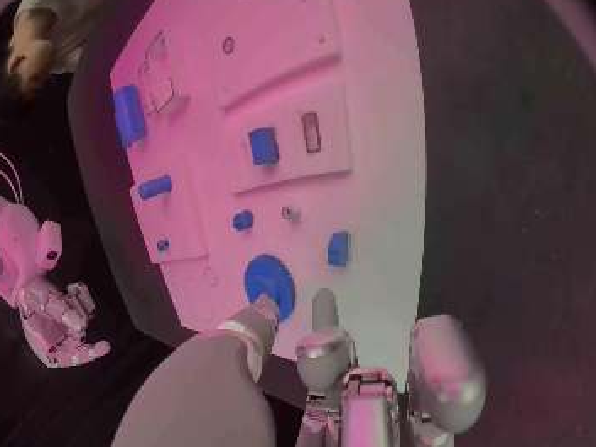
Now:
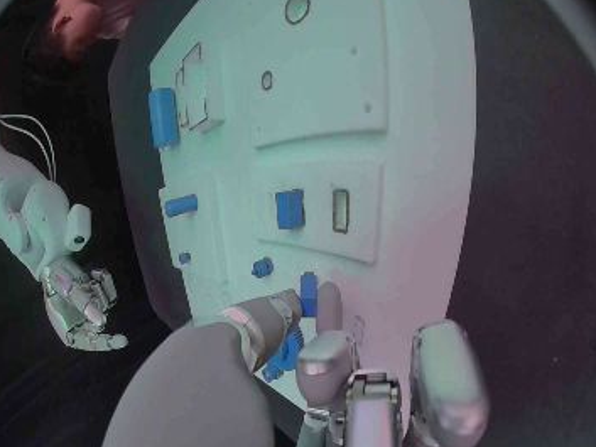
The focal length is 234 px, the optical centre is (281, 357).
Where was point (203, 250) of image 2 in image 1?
[181, 230]
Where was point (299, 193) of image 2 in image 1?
[270, 130]
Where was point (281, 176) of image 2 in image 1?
[251, 121]
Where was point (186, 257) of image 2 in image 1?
[164, 244]
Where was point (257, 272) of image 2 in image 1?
[238, 225]
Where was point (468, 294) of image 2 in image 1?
[441, 173]
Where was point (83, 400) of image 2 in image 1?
[78, 439]
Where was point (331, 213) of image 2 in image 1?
[303, 137]
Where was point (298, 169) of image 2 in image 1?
[266, 111]
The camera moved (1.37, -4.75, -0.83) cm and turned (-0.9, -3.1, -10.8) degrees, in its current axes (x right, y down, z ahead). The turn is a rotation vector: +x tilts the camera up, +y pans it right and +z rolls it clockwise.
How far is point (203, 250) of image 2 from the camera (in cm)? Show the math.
In image 1: (181, 230)
Lens distortion: too large to triangulate
Depth ≈ 28.4 cm
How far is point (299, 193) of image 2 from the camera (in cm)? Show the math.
In image 1: (270, 130)
Lens distortion: too large to triangulate
Depth ≈ 15.9 cm
